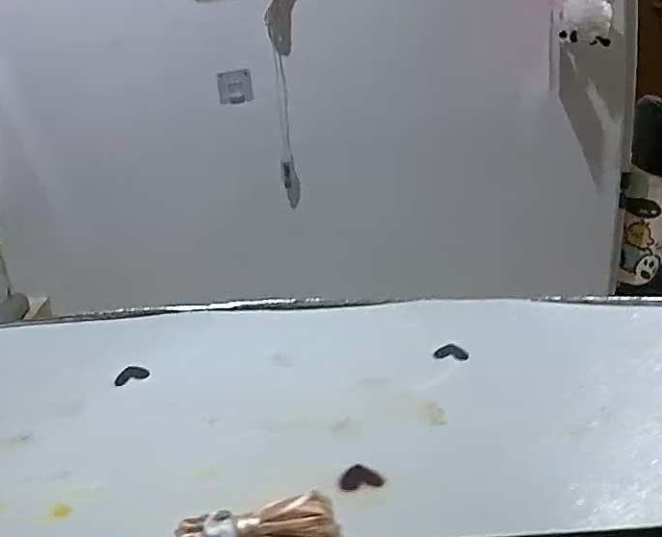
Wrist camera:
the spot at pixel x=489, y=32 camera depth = 112.5 centimetres
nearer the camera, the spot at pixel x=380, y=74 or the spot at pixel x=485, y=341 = The spot at pixel x=485, y=341
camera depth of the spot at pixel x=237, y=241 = 126.9 centimetres
